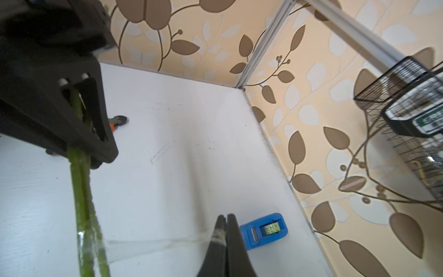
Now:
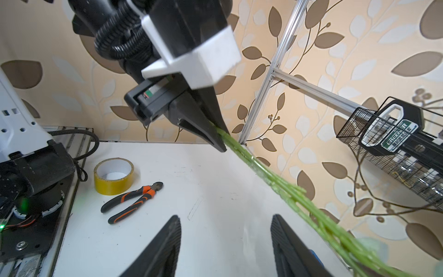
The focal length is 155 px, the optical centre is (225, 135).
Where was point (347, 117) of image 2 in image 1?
[379, 73]
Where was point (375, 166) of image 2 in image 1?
[390, 146]
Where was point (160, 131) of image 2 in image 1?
[136, 53]
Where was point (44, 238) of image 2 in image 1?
out of view
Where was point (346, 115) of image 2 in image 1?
[378, 70]
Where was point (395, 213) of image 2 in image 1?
[386, 199]
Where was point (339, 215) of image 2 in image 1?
[323, 185]
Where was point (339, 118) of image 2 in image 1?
[367, 73]
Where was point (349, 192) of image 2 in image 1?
[342, 166]
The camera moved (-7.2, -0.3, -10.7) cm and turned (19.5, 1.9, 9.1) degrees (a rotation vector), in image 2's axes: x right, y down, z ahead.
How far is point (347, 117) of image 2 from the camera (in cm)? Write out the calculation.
In image 1: (379, 73)
Lens distortion: small
Corrected for the turn = (379, 73) rotated by (-19.5, -1.9, -9.1) degrees = (350, 110)
Disparity in y = 110 − 117 = -7 px, too small to triangulate
Depth by eye ≈ 55.0 cm
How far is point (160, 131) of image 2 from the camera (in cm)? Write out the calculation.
In image 1: (136, 53)
Lens distortion: small, but non-square pixels can throw off triangulation
Depth by eye ≈ 75.0 cm
